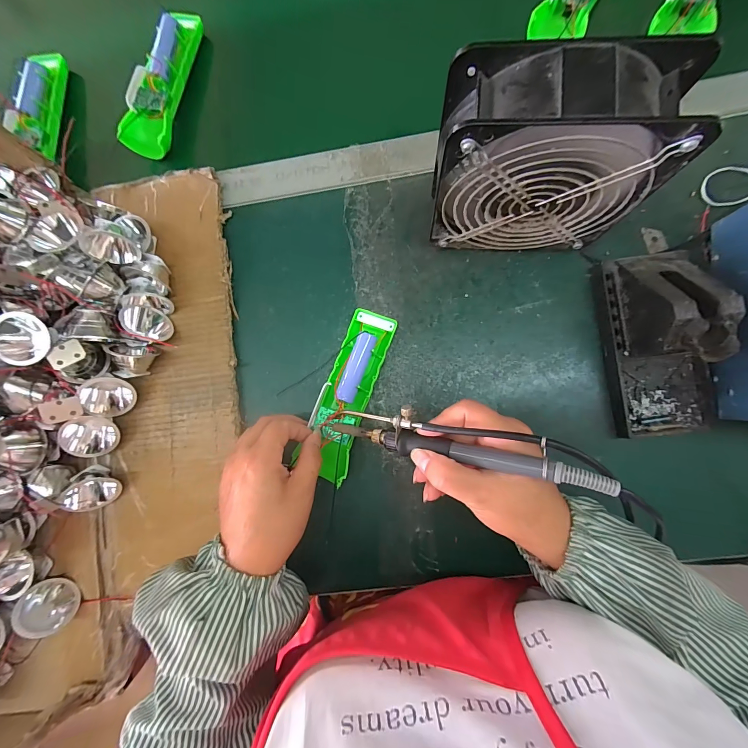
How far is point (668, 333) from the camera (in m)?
0.243
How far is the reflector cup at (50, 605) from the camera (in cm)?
30.1
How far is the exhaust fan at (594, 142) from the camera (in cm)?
25.7
